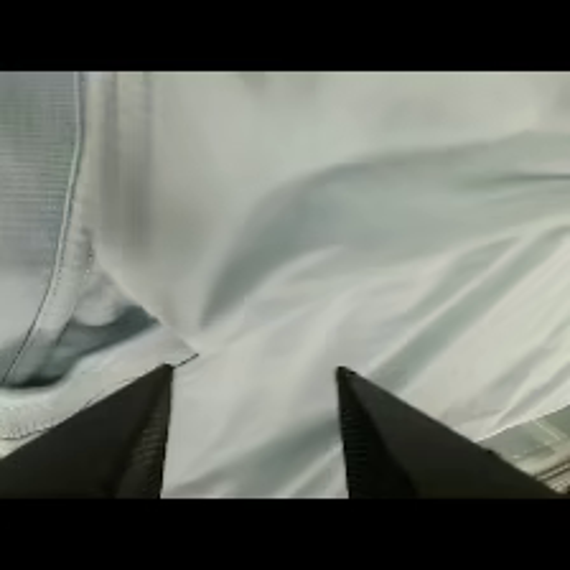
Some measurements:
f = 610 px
Estimate depth: the surface at 454,151. 0.232 m from the camera.
What depth would a depth sensor at the camera report for the surface at 446,339? The surface at 446,339 sits about 0.332 m away.
What's the camera depth reading for the surface at 459,118? 0.221 m from the camera.
Any idea how far the surface at 446,339 is from the surface at 321,250? About 0.132 m apart.
The surface at 357,120 is it farther from camera than the surface at 321,250? no
Estimate how far from the lens the surface at 326,92 is. Somewhere near 0.185 m.
What depth does the camera see the surface at 235,133 at? Roughly 0.178 m.
Find the distance between the surface at 235,133 and the surface at 357,120. About 0.044 m, straight-line.
